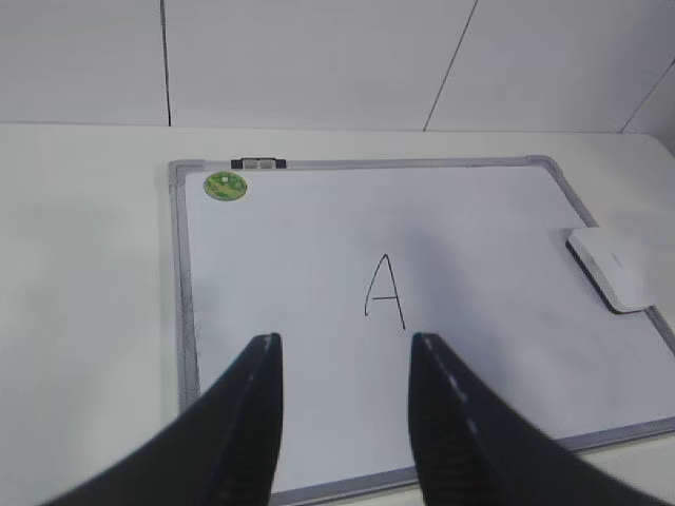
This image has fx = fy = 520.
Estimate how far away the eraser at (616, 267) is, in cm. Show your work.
Real span ≈ 13.0 cm
Edge pixels: (589, 227), (645, 309)
Span in the image = √((645 - 589)² + (309 - 227)²) = 99 px
Depth = focal length × real span / span in the image = 520 × 13.0 / 99 = 68.3 cm
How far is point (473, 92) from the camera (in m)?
0.811
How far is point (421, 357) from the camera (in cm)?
10.6
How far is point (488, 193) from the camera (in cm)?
77.9
